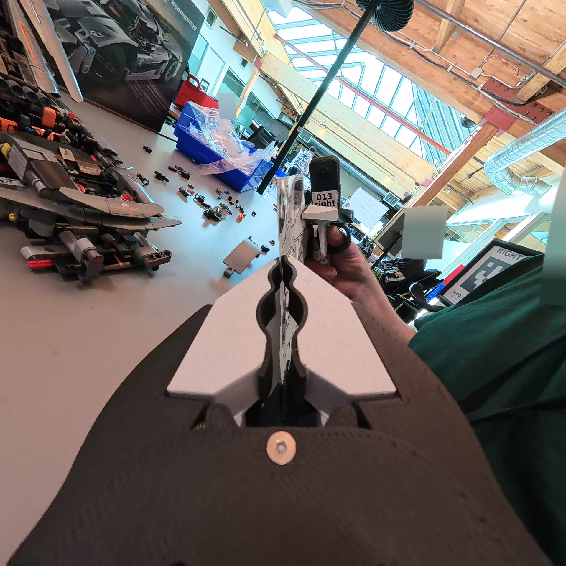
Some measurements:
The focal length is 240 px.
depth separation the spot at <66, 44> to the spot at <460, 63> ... 278.1 cm
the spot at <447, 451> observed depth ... 5.2 cm
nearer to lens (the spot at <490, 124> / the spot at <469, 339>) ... the spot at <469, 339>
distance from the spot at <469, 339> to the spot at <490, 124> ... 448.8 cm
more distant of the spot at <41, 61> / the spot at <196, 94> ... the spot at <196, 94>
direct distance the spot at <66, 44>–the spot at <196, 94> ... 244.7 cm
